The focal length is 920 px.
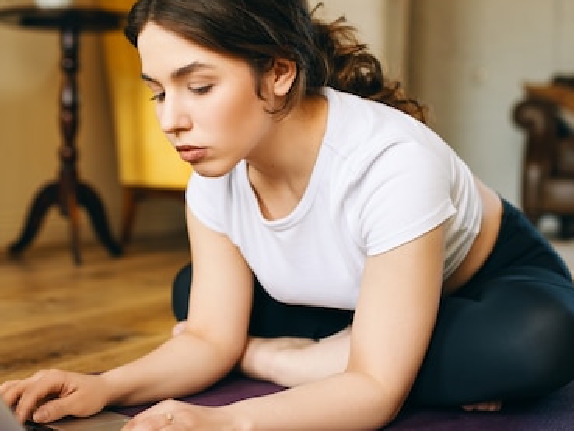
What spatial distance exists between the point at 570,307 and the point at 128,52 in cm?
263

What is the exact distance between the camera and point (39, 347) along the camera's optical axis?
1657 millimetres

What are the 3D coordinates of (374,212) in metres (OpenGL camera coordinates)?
(0.10, 0.00, -1.07)

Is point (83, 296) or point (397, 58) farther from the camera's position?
point (397, 58)

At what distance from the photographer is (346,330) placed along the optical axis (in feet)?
4.43

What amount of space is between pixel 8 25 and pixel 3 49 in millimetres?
113

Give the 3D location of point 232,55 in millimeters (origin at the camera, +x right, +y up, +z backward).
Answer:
(-59, 174, -1009)

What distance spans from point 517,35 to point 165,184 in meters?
3.03

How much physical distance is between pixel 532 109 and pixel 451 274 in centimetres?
329

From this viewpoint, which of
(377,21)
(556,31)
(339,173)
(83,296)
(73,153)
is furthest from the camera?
(556,31)

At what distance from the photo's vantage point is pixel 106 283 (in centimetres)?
257

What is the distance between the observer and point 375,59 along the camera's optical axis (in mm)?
1308

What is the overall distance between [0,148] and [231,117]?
266 cm

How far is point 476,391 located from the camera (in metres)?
1.22

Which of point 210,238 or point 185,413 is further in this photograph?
point 210,238

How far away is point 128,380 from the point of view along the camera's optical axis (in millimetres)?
1163

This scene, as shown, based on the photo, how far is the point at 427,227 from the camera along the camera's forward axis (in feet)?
3.44

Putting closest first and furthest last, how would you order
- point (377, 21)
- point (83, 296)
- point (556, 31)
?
point (83, 296) → point (377, 21) → point (556, 31)

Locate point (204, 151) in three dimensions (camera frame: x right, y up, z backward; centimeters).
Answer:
(-9, 7, -100)

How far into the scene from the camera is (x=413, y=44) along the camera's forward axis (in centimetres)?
596

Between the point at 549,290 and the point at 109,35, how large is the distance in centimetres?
271

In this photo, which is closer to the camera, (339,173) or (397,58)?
(339,173)

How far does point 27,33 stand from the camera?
3.57 meters
